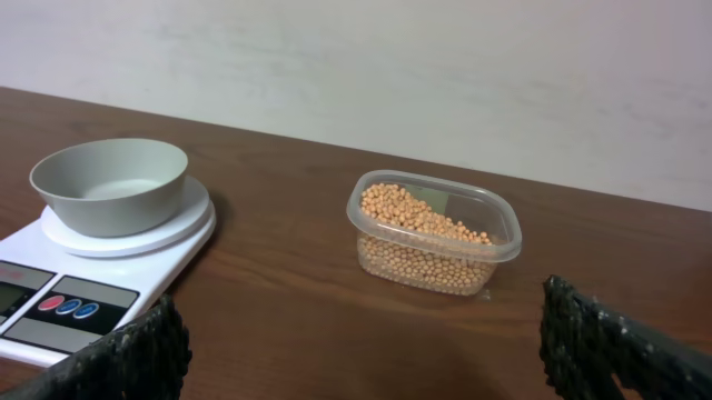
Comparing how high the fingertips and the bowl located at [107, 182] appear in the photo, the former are lower.
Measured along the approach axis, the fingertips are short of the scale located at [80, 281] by 6.1 inches.
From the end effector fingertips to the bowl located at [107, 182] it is 14.4 inches.
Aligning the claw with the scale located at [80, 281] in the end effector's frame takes 8.5 inches to the left and 4.1 inches down.
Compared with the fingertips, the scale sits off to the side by 8.5 inches to the left.
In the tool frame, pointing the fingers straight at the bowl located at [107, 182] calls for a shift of 9.8 inches to the left and 2.5 inches down.
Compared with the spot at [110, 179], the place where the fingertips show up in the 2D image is lower.
